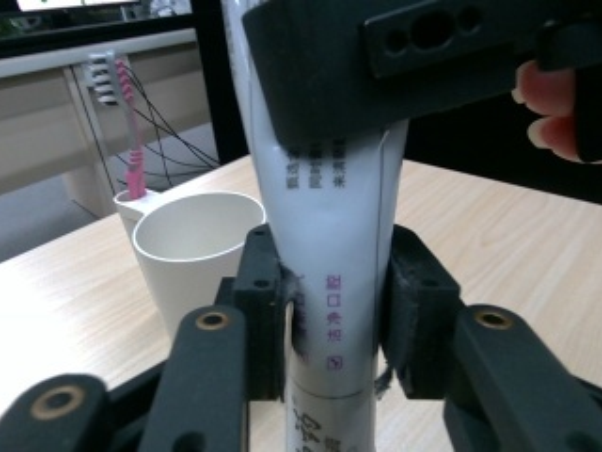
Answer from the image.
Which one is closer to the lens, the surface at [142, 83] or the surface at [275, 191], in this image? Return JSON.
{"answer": "surface at [275, 191]"}
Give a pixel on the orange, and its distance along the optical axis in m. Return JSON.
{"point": null, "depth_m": null}
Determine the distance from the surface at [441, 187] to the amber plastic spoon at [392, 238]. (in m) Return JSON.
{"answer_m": null}
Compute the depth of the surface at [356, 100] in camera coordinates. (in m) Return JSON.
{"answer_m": 0.057}
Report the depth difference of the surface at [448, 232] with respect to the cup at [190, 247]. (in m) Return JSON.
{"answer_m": 0.112}
